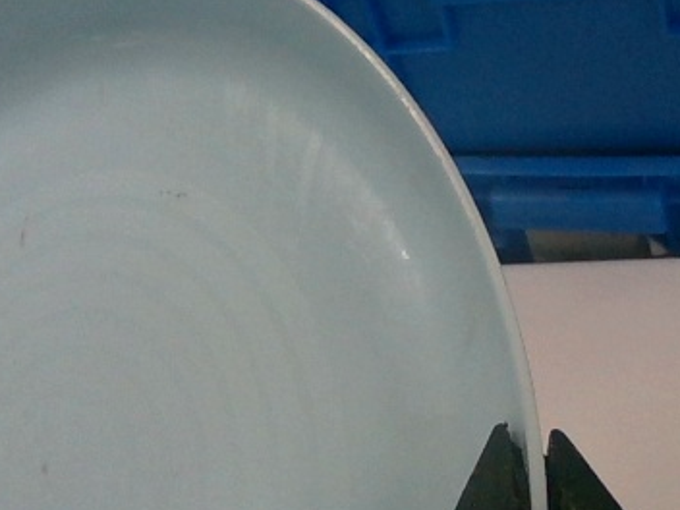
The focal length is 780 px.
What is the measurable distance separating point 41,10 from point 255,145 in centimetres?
4.8

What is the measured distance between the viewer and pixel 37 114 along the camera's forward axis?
0.510 ft

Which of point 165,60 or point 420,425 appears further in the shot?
point 165,60

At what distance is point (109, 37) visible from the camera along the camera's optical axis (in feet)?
0.471

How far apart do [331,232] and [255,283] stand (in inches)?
0.62

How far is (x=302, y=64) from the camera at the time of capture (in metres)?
0.120

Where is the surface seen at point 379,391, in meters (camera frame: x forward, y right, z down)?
(0.112, 0.006, 0.020)

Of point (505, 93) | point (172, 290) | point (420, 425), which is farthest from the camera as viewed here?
point (505, 93)

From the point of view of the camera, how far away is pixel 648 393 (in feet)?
1.243

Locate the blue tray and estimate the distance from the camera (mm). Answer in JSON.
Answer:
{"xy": [597, 76], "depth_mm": 387}

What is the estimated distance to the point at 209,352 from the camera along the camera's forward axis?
12.8cm

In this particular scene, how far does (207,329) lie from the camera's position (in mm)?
129

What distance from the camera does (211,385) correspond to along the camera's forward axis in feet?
0.417

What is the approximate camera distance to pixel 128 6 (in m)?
0.137

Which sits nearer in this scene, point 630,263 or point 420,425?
point 420,425

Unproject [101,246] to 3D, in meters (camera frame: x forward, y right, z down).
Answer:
(0.144, -0.041, -0.001)

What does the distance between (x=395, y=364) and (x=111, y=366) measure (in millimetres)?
54
